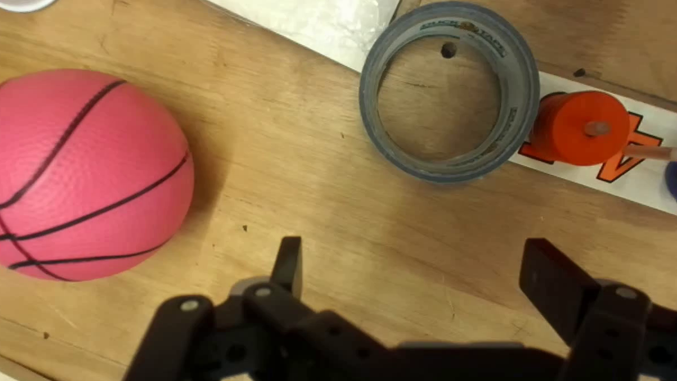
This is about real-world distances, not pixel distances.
- dist the point at (356, 347) to the point at (286, 53): 22 centimetres
- the point at (356, 347) range from camera: 9 centimetres
- the point at (494, 121) camera range: 25 centimetres
- distance camera to the point at (378, 259): 28 centimetres
